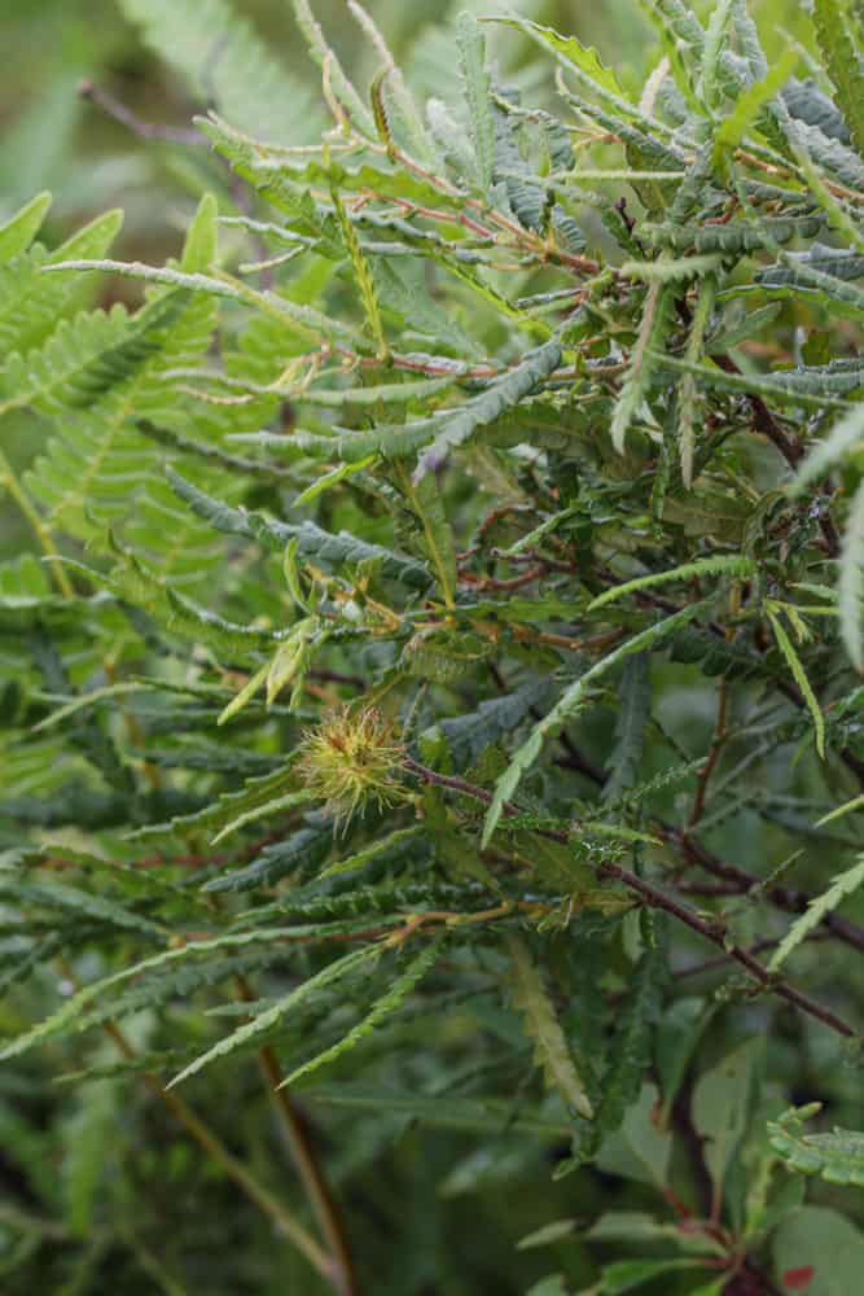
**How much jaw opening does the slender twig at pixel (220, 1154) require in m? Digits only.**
0.004

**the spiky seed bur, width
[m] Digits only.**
0.019

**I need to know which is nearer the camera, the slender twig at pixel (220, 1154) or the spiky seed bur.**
spiky seed bur

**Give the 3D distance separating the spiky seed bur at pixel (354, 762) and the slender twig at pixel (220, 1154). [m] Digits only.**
0.201

